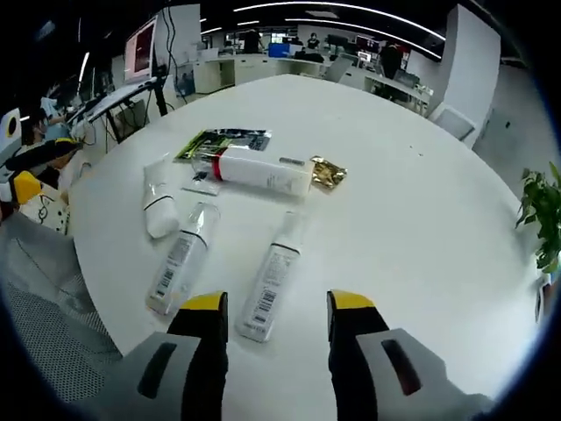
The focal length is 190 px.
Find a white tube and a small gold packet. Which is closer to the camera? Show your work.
White tube: pixel (254, 324), depth ~ 11.6 cm
Small gold packet: pixel (328, 175), depth ~ 26.4 cm
Depths: 11.6 < 26.4
Closer: white tube
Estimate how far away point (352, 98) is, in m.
0.591
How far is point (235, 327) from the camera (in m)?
0.137
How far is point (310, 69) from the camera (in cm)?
211.8
